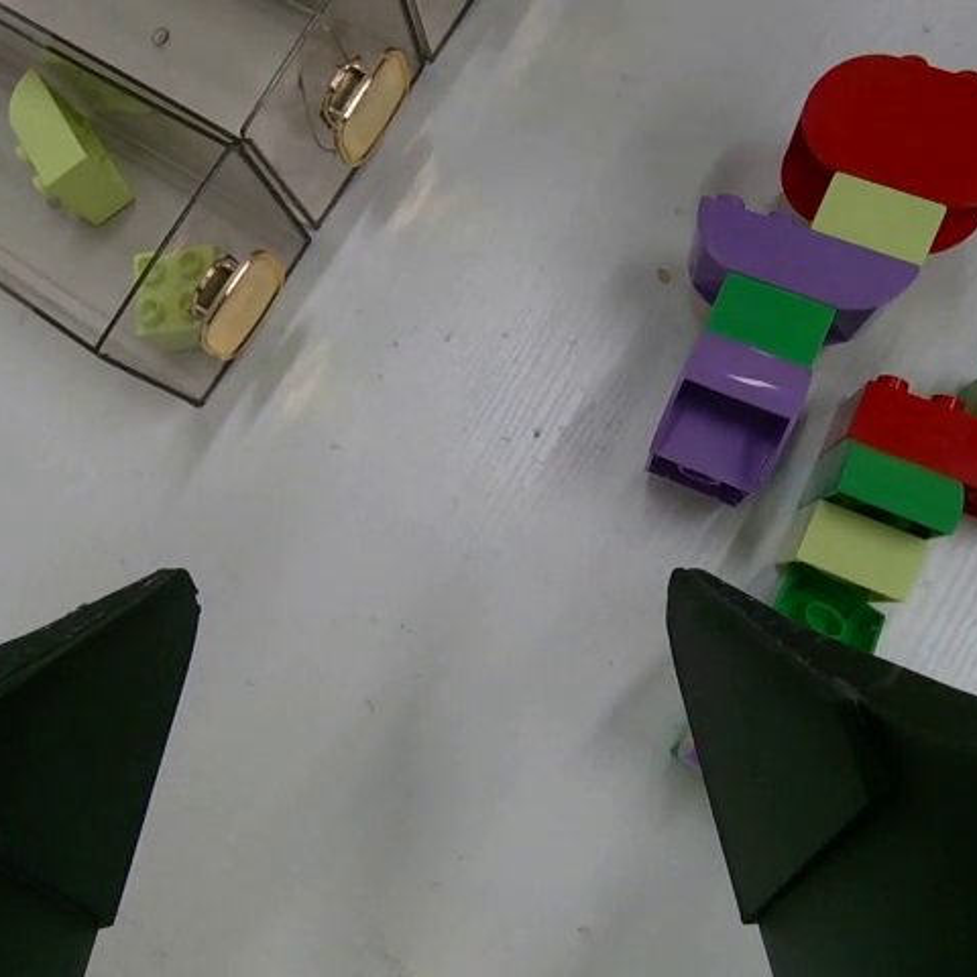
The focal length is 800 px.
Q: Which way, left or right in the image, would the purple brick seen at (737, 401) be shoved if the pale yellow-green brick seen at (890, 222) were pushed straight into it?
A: left
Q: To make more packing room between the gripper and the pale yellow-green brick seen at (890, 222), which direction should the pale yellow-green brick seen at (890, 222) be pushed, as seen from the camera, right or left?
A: right
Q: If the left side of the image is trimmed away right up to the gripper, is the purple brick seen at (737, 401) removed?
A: no
